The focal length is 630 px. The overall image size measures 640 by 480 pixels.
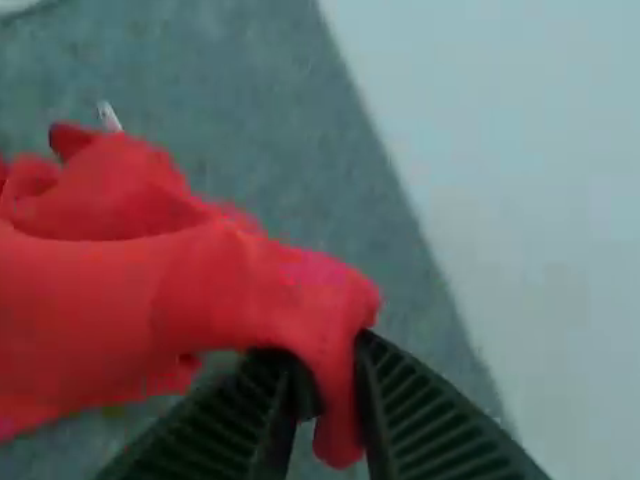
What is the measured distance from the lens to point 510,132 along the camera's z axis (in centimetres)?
48.4

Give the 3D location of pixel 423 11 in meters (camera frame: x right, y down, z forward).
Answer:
(0.087, -0.191, 0.516)

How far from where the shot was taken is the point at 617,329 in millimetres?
458

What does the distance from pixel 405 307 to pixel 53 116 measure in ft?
1.008

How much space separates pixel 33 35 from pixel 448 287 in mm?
385

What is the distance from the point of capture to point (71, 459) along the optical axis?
13.69 inches

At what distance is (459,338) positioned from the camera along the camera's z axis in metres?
0.580

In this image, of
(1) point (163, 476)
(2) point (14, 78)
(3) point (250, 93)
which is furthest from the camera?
(3) point (250, 93)

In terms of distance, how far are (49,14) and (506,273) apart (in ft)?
1.278

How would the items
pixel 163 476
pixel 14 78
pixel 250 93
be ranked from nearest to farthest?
pixel 163 476 → pixel 14 78 → pixel 250 93

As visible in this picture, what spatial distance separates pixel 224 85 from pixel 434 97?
17.9 cm

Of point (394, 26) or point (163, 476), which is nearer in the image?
point (163, 476)

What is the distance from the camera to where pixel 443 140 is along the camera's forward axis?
538 mm

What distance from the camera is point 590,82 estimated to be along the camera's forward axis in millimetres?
421

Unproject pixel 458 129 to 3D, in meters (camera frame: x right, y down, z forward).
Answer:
(0.117, -0.094, 0.523)

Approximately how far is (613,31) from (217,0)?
0.299 meters

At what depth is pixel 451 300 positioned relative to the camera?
22.89 inches

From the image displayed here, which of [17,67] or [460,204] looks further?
[460,204]

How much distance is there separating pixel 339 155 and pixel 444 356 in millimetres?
200

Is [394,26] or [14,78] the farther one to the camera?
[394,26]

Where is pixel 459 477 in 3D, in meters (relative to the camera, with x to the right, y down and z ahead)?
(0.019, 0.032, 0.086)

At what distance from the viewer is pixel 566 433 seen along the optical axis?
523 mm

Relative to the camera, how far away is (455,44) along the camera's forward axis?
19.82 inches
